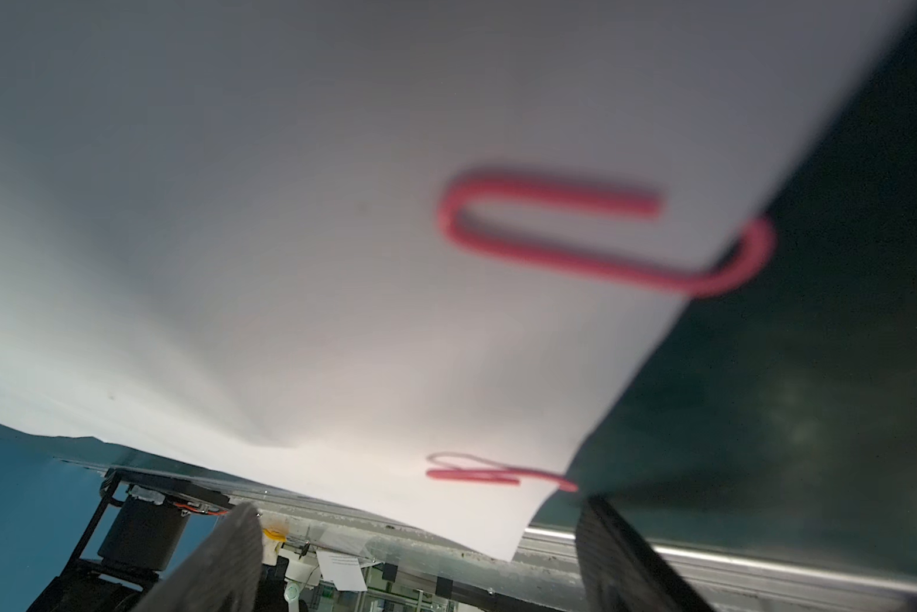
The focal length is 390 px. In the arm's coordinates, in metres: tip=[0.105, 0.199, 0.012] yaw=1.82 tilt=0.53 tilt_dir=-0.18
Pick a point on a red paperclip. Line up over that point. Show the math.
Red paperclip: pixel (501, 474)
Spot straight below the gripper: (425, 471)
Gap right in the picture ≈ 0.018 m
Gap up in the picture ≈ 0.012 m
Picture right, in the arm's axes = (cos(yaw), sin(yaw)) = (cos(1.82), sin(1.82)) = (-0.247, 0.969)
Picture up, in the arm's axes = (-sin(yaw), cos(yaw)) = (-0.969, -0.247)
Move = gap right × picture right + gap up × picture up = 0.018 × (-0.247, 0.969) + 0.012 × (-0.969, -0.247) = (-0.016, 0.014) m
New position = tip + move = (0.105, 0.199) + (-0.016, 0.014) = (0.089, 0.213) m
Length of the move = √((-0.016)² + 0.014²) = 0.021 m
Already lined up (within 0.02 m)? 0.021 ≥ 0.02, so no
